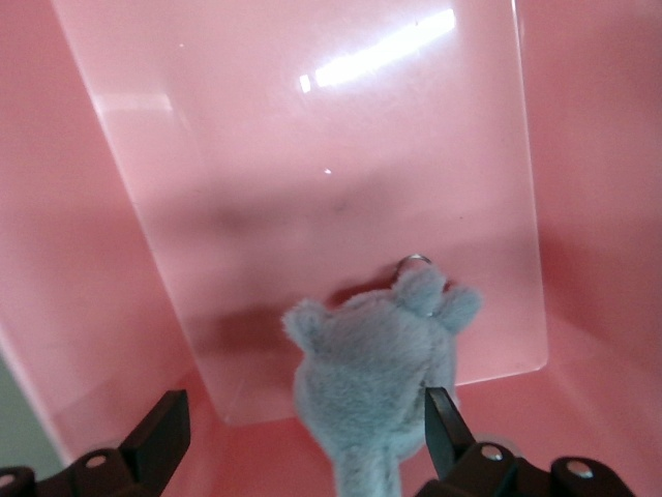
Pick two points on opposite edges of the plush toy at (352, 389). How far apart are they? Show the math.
Real size ≈ 8.2 cm
Opposite edges: (295, 397), (454, 375)
Apparent size = √((454 - 295)² + (397 - 375)²) = 161 px
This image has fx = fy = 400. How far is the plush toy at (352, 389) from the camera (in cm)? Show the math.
Distance = focal length × real size / apparent size = 400 × 8.2 / 161 = 20.4 cm
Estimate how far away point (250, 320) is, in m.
0.247
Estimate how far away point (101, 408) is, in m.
0.179
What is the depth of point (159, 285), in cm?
23.9
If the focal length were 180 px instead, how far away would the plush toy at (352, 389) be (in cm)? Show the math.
Distance = focal length × real size / apparent size = 180 × 8.2 / 161 = 9.2 cm
